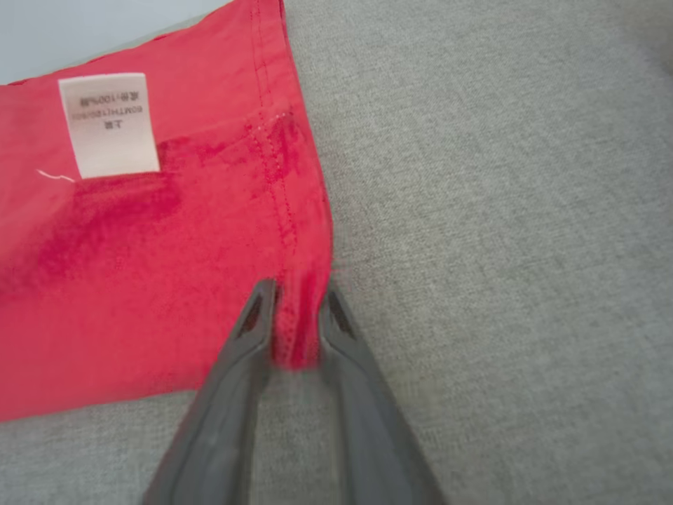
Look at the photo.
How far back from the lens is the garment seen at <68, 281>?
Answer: roughly 10.9 centimetres
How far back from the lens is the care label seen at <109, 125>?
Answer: roughly 10.8 centimetres
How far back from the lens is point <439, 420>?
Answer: roughly 8.8 centimetres
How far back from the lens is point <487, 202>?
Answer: roughly 11.4 centimetres
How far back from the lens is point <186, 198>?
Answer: roughly 12.1 centimetres
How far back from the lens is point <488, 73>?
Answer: roughly 14.5 centimetres
